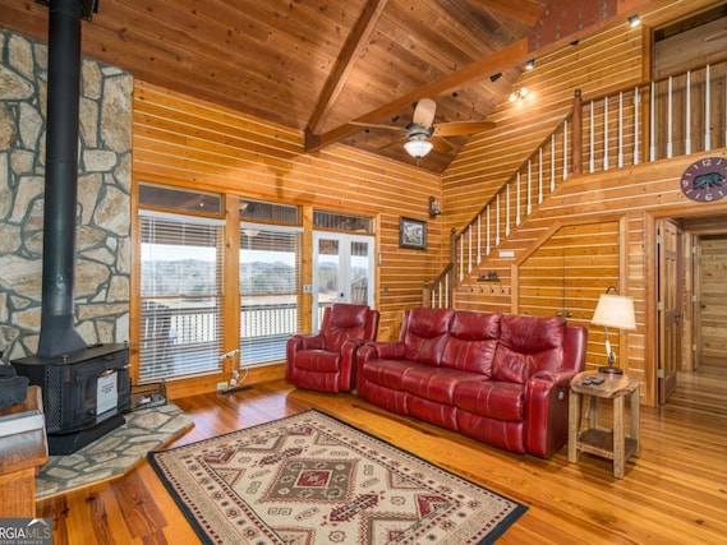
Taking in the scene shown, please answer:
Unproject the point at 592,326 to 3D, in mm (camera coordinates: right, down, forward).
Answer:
(2839, 665, 4703)

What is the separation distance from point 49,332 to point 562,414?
13.9 ft

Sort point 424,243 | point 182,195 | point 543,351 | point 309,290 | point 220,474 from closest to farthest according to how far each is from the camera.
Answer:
point 220,474 < point 543,351 < point 182,195 < point 309,290 < point 424,243

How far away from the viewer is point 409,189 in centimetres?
727

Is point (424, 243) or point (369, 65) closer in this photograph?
point (369, 65)

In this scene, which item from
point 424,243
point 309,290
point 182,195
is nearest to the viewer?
point 182,195

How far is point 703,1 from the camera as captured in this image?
4633mm

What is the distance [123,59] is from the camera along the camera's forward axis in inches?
162

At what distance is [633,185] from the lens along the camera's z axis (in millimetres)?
4188

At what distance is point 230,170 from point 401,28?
9.25ft

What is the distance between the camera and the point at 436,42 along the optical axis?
5271 mm

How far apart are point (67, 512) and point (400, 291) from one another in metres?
5.42

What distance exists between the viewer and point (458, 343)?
3.96m

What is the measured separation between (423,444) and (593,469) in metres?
1.26

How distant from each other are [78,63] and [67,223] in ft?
4.49

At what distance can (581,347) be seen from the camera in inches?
129

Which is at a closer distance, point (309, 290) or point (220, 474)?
point (220, 474)

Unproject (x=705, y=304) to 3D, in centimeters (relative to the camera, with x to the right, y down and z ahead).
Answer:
(612, 57, 670)

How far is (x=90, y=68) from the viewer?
13.2ft

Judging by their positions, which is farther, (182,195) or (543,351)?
(182,195)

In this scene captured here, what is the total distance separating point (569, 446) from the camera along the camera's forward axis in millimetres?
2923

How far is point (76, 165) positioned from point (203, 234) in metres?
1.55

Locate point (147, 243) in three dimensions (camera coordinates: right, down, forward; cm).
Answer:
(-239, -33, 443)
